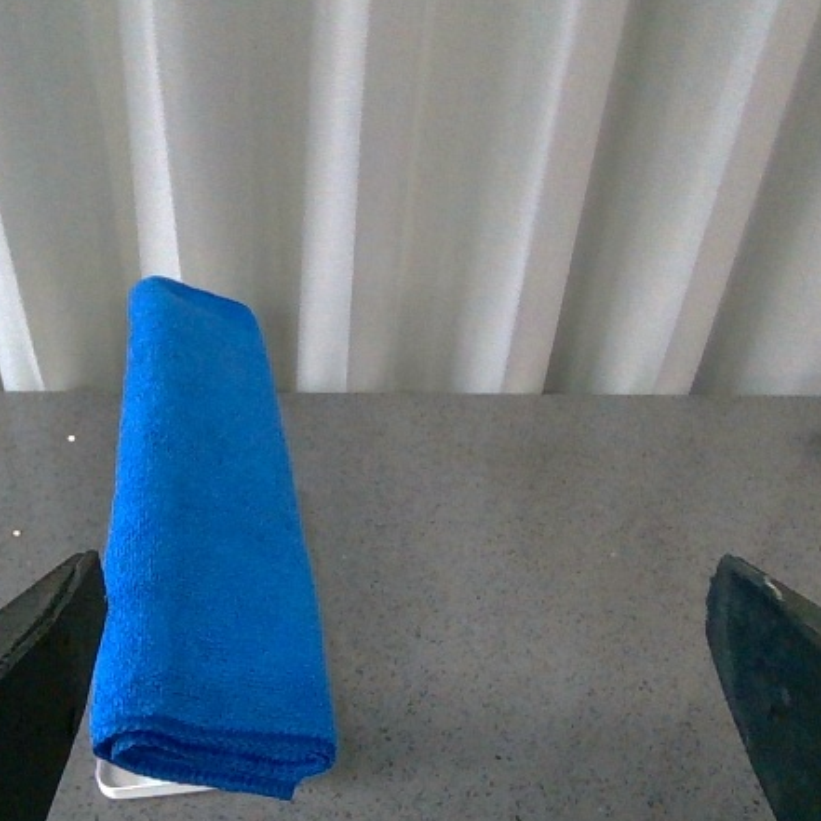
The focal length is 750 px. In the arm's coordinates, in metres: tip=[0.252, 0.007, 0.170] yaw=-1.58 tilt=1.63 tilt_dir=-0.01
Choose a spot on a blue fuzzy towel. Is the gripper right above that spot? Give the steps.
Blue fuzzy towel: pixel (213, 697)
Spot straight below the gripper: below the picture
Offset right in the picture ≈ -0.046 m
Offset up in the picture ≈ 0.112 m
Picture right, in the arm's axes = (cos(yaw), sin(yaw)) = (cos(-1.58), sin(-1.58)) = (-0.009, -1.000)
Picture up, in the arm's axes = (-sin(yaw), cos(yaw)) = (1.000, -0.009)
Move = offset right * picture right + offset up * picture up = -0.046 * (-0.009, -1.000) + 0.112 * (1.000, -0.009) = (0.112, 0.045) m
New position = tip + move = (0.252, 0.007) + (0.112, 0.045) = (0.364, 0.052) m
Distance to move = sqrt(0.112^2 + 0.045^2) = 0.121 m
Lined up (within 0.02 m)? 0.121 >= 0.02, so no
